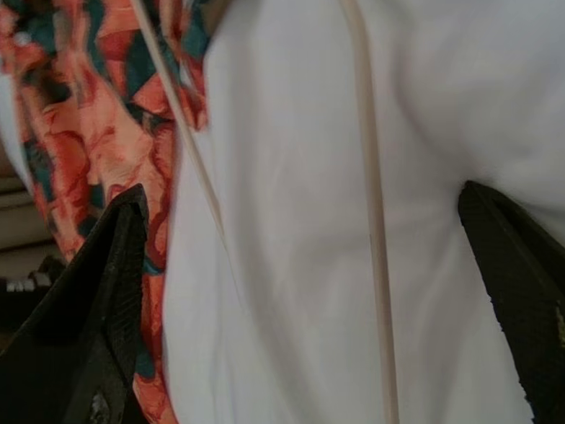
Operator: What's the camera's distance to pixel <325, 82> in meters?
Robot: 0.126 metres
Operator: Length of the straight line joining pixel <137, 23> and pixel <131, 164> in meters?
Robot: 0.092 metres
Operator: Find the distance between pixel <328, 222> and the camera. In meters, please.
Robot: 0.135 metres
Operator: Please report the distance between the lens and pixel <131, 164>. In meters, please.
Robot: 0.282 metres
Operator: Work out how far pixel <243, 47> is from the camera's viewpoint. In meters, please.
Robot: 0.152 metres
